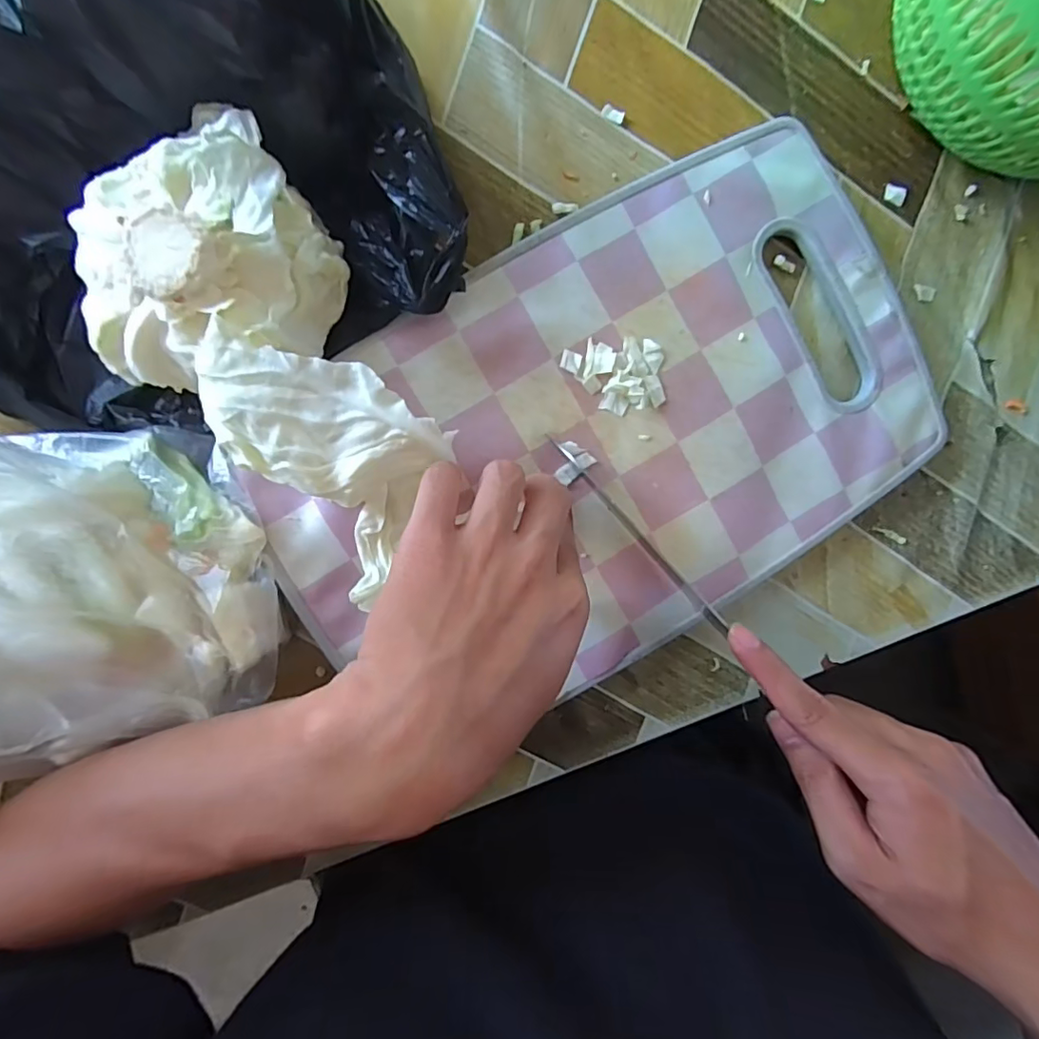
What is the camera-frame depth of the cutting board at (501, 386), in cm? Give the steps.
Opposite edges: (297, 616), (887, 269)
True span parallel to the image plane: about 37.1 cm
Apparent span = sqrt((887 - 297)^2 + (616 - 269)^2) = 684 px
Focal length: about 550 px
Depth = focal length * true span / apparent span = 550 * 37.1 / 684 = 29.8 cm
